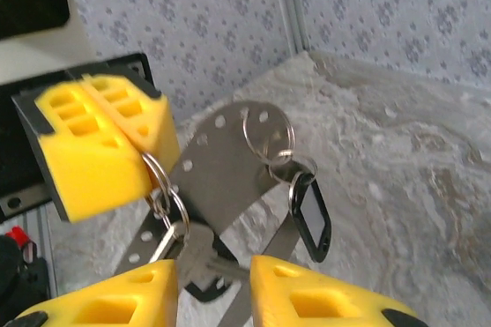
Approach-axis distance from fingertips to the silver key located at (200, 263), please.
about 0.021 m
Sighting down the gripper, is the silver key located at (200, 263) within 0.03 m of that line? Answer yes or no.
yes
